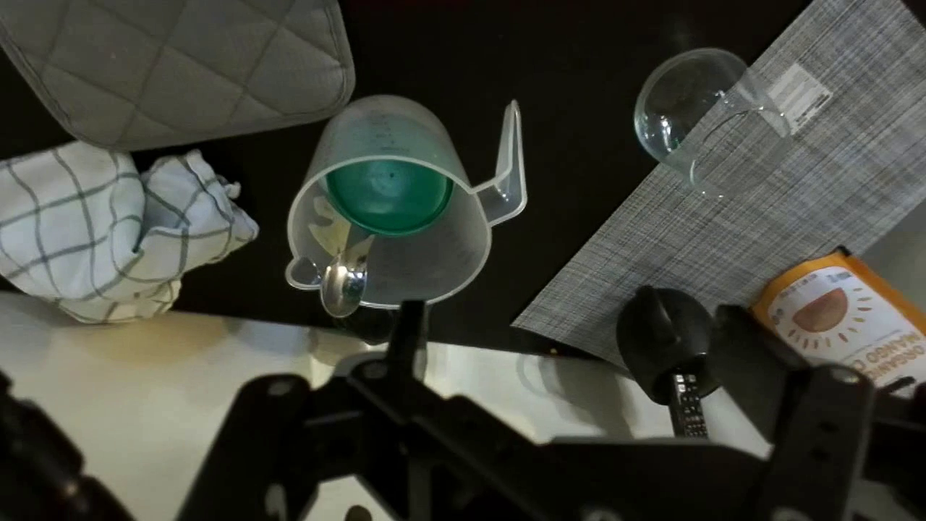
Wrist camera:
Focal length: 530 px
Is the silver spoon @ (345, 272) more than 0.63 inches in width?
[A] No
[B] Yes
B
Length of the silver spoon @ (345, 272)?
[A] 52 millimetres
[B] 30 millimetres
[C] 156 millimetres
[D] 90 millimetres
A
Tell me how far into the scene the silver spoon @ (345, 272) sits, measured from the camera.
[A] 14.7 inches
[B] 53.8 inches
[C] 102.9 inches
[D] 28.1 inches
A
